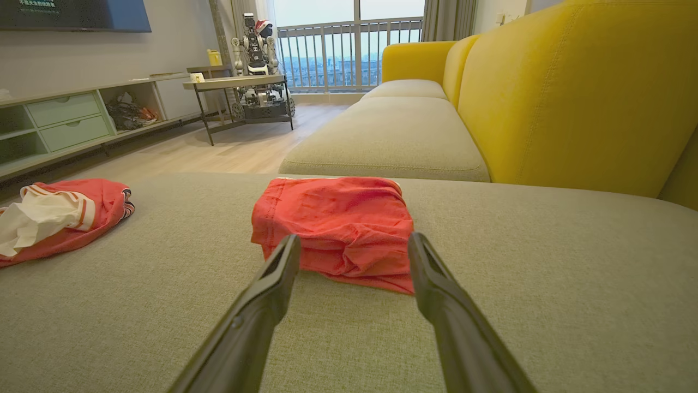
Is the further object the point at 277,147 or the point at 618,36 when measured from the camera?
the point at 277,147

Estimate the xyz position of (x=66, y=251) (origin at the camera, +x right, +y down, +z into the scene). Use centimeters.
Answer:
(-36.9, 4.2, 33.6)

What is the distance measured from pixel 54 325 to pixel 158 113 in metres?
2.724

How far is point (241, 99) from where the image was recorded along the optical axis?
3014mm

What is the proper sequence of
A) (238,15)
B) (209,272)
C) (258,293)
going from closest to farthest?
(258,293) → (209,272) → (238,15)

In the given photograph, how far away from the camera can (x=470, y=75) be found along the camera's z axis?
119.7 centimetres

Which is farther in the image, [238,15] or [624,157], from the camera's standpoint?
[238,15]

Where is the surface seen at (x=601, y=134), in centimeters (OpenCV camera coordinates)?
(47.9, -16.2, 49.4)

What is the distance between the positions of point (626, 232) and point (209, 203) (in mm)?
573

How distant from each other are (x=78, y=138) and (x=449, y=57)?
2.830 metres

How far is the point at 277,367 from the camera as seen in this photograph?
20.5 cm

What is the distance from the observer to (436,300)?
82mm

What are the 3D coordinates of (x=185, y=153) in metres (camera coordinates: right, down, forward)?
(-1.253, -0.500, 2.043)

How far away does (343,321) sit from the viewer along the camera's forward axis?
230 millimetres

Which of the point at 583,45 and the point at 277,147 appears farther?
the point at 277,147

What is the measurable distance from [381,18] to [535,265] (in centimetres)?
415.8

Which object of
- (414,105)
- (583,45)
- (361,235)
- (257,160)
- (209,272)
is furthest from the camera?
(257,160)

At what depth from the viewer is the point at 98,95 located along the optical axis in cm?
182.4

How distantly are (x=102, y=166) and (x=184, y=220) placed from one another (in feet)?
7.242

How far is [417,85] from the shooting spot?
2.109m

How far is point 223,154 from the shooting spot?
197.9cm

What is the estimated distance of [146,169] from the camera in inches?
69.85

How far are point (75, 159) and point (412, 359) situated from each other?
9.524 ft
